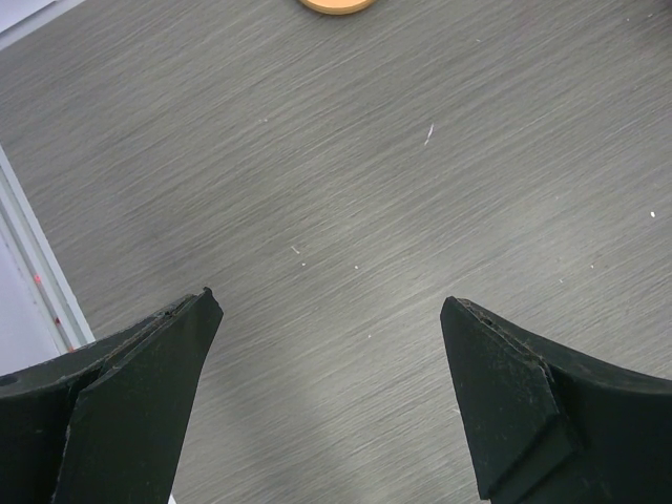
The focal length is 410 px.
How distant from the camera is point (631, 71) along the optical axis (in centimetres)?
42.1

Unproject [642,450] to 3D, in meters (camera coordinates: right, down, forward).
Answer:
(0.043, 0.028, 0.058)

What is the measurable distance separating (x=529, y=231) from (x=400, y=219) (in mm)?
133

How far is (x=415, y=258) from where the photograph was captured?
1.411ft

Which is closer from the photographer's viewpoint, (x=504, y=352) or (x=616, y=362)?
(x=504, y=352)

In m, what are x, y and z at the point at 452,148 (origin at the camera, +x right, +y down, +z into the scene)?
(0.121, -0.111, 0.432)

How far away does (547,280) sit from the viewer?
1.378 ft

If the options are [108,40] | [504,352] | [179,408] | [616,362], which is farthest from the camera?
[108,40]

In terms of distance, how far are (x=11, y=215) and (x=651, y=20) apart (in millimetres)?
727

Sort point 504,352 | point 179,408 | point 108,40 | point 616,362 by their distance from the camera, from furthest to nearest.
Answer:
point 108,40
point 616,362
point 179,408
point 504,352

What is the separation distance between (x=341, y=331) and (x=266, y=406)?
11.4 centimetres

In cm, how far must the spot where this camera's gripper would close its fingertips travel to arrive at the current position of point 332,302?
28.7

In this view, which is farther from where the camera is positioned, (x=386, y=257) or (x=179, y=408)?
(x=386, y=257)

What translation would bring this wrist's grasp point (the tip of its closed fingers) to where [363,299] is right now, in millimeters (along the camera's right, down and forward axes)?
(31, 29, 283)

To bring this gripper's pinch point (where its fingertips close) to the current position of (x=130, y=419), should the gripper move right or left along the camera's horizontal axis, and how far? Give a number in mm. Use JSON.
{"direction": "left", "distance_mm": 42}

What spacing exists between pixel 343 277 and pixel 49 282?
33.3 cm

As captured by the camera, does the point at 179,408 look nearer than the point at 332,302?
Yes

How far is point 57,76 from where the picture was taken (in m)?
0.466

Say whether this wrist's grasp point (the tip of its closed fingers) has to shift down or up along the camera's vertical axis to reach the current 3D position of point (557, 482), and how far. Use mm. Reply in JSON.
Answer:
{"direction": "down", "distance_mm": 26}

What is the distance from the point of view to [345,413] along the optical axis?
16.89 inches

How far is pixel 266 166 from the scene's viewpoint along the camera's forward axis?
0.445 m

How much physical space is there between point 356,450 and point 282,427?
80 millimetres

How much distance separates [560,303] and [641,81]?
24.5 centimetres

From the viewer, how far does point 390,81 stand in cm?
43.9

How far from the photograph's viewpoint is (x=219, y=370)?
1.442 ft

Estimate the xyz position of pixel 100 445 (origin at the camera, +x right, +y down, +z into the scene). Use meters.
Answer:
(-0.045, 0.037, 0.078)

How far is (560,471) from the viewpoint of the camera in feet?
0.250
